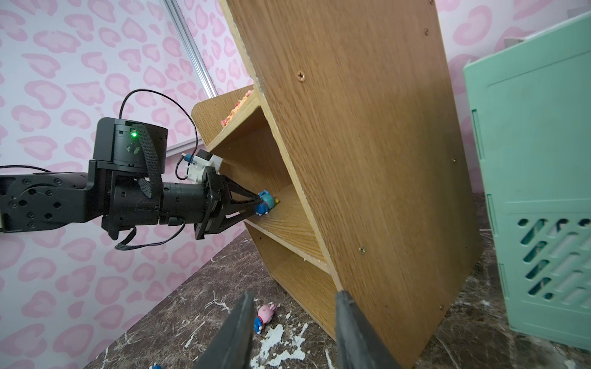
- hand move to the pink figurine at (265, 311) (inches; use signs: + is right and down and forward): -2, +11, +7
